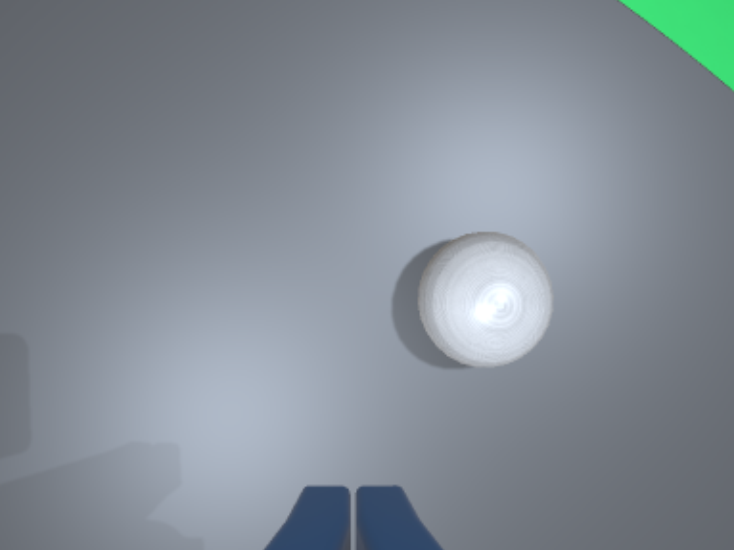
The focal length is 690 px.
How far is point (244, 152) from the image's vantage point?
360 millimetres

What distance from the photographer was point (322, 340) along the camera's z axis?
366 millimetres

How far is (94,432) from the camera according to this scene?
0.365 meters

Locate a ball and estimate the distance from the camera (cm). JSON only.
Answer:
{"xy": [485, 299], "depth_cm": 30.0}

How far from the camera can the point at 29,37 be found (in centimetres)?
35.2

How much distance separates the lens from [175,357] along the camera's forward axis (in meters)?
0.364

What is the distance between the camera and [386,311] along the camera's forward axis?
0.366 meters
